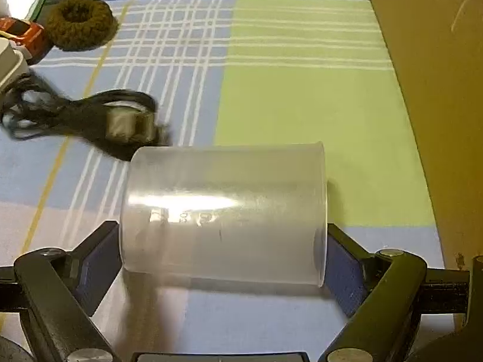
Q: Report the longest visible dimension of the translucent plastic cup located at (226,213). A rough figure will do.
A: 6 centimetres.
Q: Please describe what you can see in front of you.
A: A translucent plastic cup lies on its side between my two dark gripper fingers, above a checked cloth in blue, green, white and yellow. Behind it on the left are a bundled black cable, a brown fuzzy ring and part of a small red toy car. A plain brown surface runs along the right side.
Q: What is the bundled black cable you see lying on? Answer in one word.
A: Tablecloth
Q: How far off is the translucent plastic cup located at (226,213) from whoever took this picture? A rough figure will do.
A: 13 centimetres.
Q: Teleop here, how wide is the translucent plastic cup located at (226,213) so I can set the jaws? A rough figure will do.
A: 4 centimetres.
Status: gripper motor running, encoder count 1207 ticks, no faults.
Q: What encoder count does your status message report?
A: The status message reports an encoder count of 1207 ticks.
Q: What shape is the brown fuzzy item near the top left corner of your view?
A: It is shaped like a ring, similar to a doughnut.
